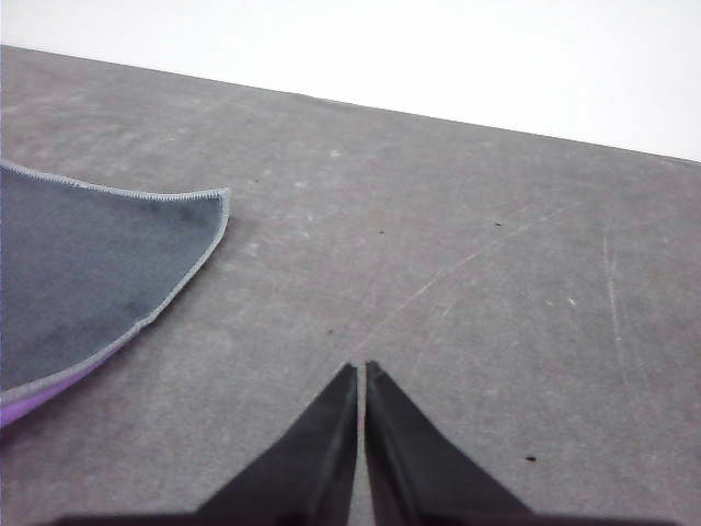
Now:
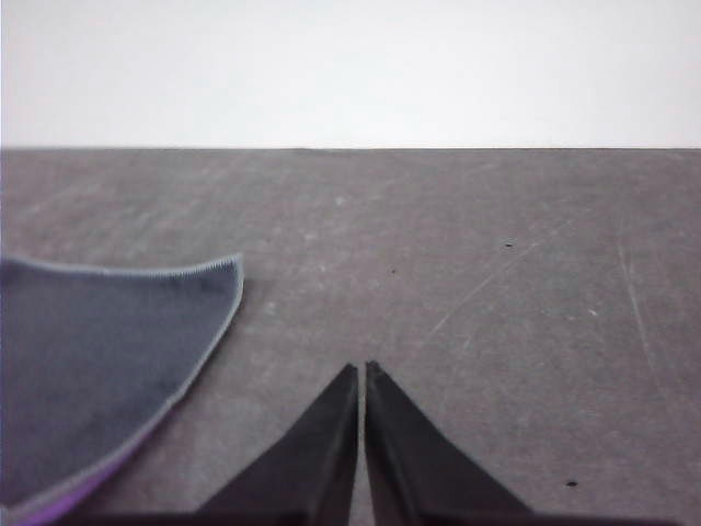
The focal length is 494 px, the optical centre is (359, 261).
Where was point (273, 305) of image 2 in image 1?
[255, 246]
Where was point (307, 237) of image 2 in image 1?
[297, 184]
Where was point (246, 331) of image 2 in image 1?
[225, 267]
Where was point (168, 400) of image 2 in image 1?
[136, 324]
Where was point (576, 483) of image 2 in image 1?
[535, 459]
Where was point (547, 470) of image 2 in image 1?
[510, 443]
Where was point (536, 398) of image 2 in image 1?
[507, 374]
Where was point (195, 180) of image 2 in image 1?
[185, 107]
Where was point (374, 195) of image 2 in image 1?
[369, 154]
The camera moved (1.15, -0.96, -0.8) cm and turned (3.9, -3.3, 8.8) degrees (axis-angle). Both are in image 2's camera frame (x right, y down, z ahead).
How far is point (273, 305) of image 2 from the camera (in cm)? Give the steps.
Match in image 1: (255, 246)
Lens distortion: small
With the camera's turn undone = (255, 246) rotated by (-3.9, 3.3, -8.8) degrees = (286, 293)
Parallax in x = 286 - 273 = 13 px
Pixels from centre = 286 - 359 = -73 px
Depth = (focal length · move right - pixels from centre · move ahead) / parallax = (494 · 1.15 - (-73) · (-0.8)) / 13 = (568.1 - 58.4) / 13 = 509.7 / 13 = 39.2 cm
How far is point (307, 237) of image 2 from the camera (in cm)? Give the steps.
Match in image 1: (297, 184)
Lens distortion: small
With the camera's turn undone = (297, 184) rotated by (-3.9, 3.3, -8.8) degrees = (318, 226)
Parallax in x = 318 - 307 = 11 px
Pixels from centre = 318 - 359 = -41 px
Depth = (focal length · move right - pixels from centre · move ahead) / parallax = (494 · 1.15 - (-41) · (-0.8)) / 11 = (568.1 - 32.8) / 11 = 535.3 / 11 = 48.7 cm
